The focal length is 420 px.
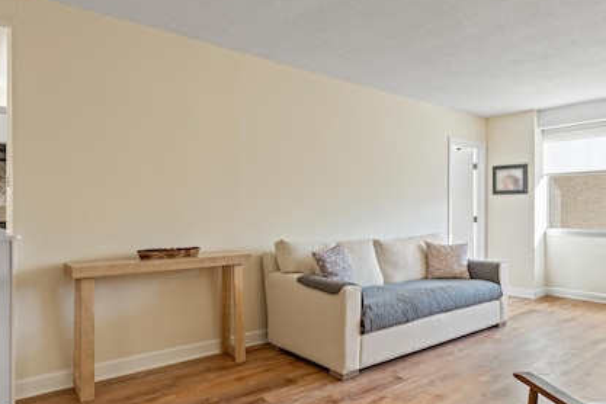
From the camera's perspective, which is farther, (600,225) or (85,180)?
(600,225)

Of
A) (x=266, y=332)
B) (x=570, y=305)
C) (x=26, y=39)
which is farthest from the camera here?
(x=570, y=305)

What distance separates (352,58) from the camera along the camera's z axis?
382 cm

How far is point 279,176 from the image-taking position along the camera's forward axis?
13.0ft

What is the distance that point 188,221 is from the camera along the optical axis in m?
3.47

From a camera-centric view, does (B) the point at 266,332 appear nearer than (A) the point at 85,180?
No

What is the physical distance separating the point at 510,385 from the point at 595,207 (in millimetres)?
3575

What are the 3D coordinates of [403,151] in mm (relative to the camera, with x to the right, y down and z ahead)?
(1221, -595, 4963)

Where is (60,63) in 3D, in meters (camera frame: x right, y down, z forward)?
(-1.58, -0.91, 3.04)

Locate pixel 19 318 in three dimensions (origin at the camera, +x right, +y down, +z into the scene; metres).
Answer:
(-1.76, 0.75, 2.85)

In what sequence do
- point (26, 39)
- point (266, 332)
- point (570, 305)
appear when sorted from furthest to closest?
point (570, 305)
point (266, 332)
point (26, 39)

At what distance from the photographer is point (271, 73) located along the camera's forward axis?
394 centimetres

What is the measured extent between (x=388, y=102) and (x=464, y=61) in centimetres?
119

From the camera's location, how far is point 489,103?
5.20 m

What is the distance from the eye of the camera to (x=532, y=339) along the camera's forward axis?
11.9ft

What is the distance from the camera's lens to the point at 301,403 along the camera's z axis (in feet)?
8.41

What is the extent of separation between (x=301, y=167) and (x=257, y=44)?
3.79 ft

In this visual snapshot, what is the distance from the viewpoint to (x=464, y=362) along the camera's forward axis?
10.3 feet

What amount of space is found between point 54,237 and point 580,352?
4064 mm

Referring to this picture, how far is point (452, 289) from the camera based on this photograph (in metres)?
3.63

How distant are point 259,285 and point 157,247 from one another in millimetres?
925

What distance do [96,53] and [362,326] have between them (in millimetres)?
2681

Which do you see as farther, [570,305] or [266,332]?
[570,305]
